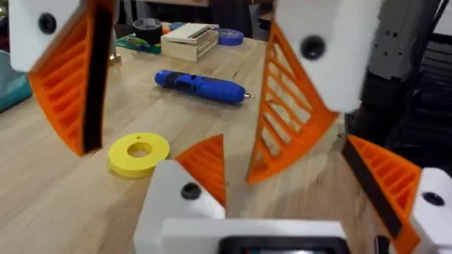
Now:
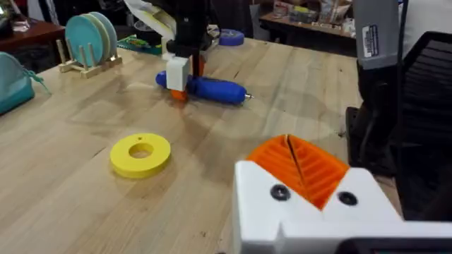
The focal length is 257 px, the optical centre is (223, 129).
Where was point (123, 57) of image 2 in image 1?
[122, 56]
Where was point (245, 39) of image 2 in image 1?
[244, 39]
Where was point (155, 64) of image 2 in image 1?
[154, 63]
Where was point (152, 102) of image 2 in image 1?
[151, 101]
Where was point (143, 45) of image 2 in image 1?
[141, 44]
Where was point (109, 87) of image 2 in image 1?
[108, 86]
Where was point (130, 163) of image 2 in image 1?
[128, 162]
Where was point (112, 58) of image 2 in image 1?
[111, 57]
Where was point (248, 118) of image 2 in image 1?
[247, 117]
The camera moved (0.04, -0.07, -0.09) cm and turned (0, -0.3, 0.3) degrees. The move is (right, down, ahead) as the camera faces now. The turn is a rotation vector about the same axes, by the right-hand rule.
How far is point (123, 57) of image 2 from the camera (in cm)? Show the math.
In image 1: (122, 56)
Lens distortion: small
With the camera's turn undone = (122, 56) rotated by (0, 0.3, -0.3) degrees = (123, 57)
Shift in x = 123 − 123 = 0 px, too small to triangulate
Depth by eye ≈ 72.8 cm
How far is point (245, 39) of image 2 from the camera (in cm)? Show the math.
In image 1: (244, 39)
Lens distortion: small
With the camera's turn undone = (244, 39) rotated by (0, 0.3, -0.3) degrees = (245, 39)
Shift in x = 245 − 245 = 0 px, too small to triangulate
Depth by eye ≈ 95.6 cm
